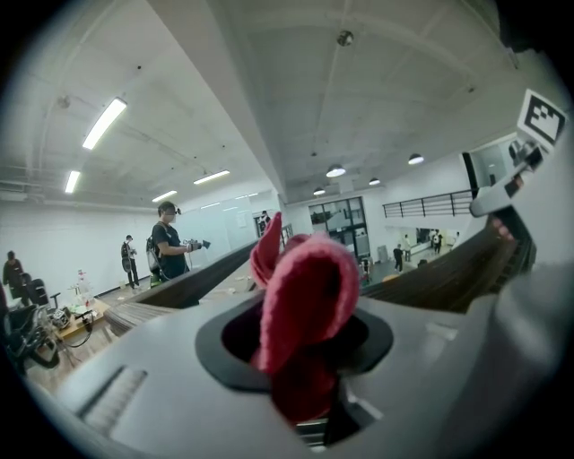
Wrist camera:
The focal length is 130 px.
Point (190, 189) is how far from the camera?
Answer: around 4.74 m
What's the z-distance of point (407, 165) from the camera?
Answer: around 4.58 m
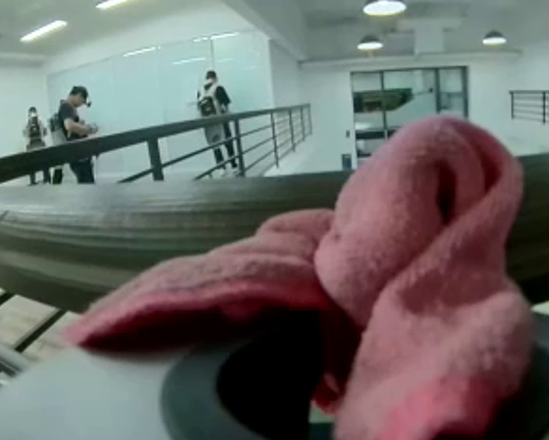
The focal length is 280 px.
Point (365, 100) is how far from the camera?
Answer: around 6.92 m
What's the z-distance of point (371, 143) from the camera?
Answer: around 7.37 m
